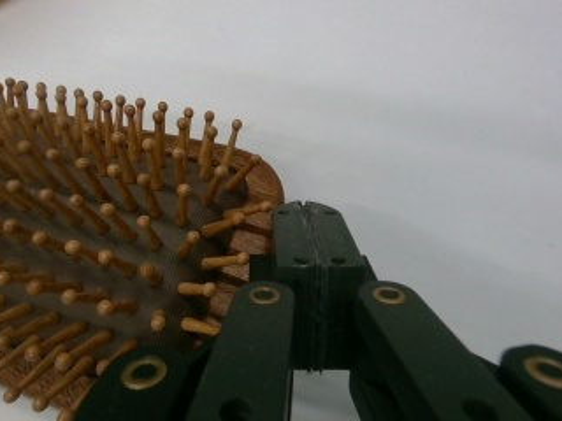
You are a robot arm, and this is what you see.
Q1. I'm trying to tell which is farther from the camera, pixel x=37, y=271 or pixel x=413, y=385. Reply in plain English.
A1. Pixel x=37, y=271, by depth.

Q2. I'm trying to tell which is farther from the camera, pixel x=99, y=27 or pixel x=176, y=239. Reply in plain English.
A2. Pixel x=99, y=27, by depth.

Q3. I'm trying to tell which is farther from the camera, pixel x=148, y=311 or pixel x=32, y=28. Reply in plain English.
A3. Pixel x=32, y=28, by depth.

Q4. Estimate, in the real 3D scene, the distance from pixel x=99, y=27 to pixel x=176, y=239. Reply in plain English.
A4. They're about 14.2 cm apart.

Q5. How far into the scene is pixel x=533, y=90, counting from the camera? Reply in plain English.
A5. 14.5 cm.

